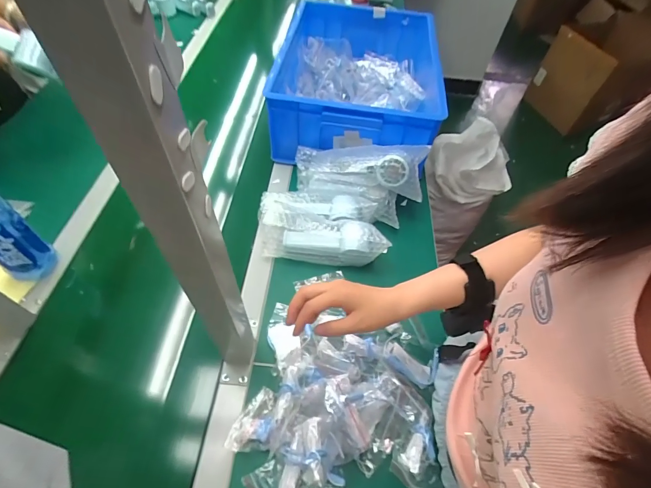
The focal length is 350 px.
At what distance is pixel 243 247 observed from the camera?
1.181 meters

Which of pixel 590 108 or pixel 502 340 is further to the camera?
pixel 590 108

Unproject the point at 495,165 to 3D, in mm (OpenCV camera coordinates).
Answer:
(675, -312, 1372)

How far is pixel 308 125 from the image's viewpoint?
0.674 meters

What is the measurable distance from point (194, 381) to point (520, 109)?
256.2cm

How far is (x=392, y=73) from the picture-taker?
91.8 cm

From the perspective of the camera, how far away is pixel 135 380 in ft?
2.593

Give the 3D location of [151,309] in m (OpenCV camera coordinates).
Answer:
(-0.401, 0.151, 0.800)

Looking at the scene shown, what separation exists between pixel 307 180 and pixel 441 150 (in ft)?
2.627

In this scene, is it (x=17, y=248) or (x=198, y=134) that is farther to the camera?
(x=17, y=248)

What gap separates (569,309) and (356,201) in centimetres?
44.4

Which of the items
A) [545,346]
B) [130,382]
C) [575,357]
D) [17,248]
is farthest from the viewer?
[130,382]

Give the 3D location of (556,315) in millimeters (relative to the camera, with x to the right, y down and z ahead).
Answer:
(141, 44, 211)

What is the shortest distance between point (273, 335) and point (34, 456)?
29.6cm

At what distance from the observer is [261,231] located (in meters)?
0.587

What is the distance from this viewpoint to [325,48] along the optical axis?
3.077 feet

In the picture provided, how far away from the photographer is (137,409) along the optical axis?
0.763 m

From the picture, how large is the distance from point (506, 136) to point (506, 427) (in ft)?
7.857

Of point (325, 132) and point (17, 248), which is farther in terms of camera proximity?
point (325, 132)

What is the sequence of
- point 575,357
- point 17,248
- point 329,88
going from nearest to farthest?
point 575,357, point 17,248, point 329,88

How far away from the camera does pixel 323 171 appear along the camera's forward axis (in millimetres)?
613

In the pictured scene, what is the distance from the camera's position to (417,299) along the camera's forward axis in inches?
15.46

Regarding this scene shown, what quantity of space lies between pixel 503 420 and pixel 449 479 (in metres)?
0.225
